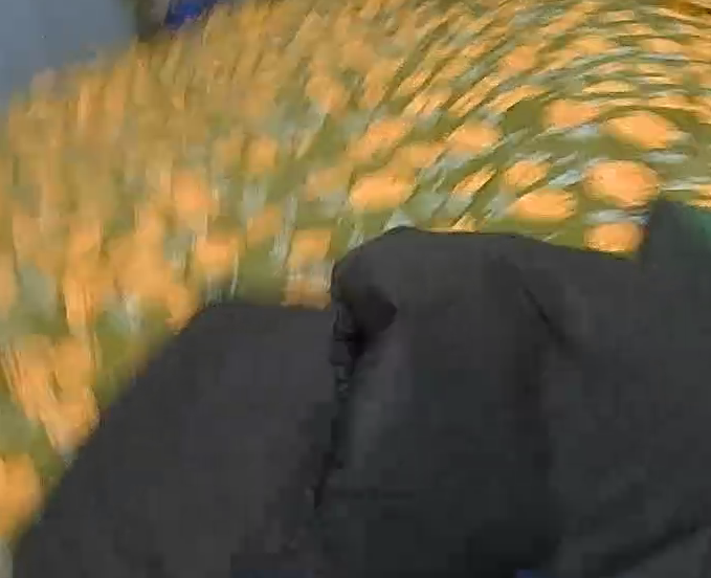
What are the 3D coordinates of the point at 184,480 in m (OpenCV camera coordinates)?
(-0.058, 0.062, 0.203)

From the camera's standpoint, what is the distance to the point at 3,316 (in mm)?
442

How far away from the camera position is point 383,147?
507mm

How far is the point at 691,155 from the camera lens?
0.419m

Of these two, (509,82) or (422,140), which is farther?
(509,82)

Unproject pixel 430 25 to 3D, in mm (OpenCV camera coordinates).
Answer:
(97, -371, 845)

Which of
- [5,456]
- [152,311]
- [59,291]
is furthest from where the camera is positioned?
[59,291]

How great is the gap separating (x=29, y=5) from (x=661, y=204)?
182.1cm

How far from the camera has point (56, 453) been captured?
293 millimetres

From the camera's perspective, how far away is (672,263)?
0.237 m

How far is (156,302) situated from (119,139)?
16.13 inches

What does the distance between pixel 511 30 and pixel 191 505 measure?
28.72 inches

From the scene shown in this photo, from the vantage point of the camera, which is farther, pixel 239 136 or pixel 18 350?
pixel 239 136

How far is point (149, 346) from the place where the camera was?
349 mm

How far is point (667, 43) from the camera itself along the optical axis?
2.175 feet

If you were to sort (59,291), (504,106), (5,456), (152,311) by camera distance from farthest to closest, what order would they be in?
(504,106) → (59,291) → (152,311) → (5,456)

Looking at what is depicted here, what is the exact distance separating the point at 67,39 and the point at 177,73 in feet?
3.267

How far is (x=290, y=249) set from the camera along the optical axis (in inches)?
15.95

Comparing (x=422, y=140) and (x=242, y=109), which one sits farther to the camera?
(x=242, y=109)

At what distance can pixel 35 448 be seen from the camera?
0.990 ft

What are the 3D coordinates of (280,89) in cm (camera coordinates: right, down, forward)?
(-8.8, -23.2, 71.7)

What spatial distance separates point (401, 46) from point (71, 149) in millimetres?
426

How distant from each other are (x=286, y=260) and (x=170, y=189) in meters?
0.196
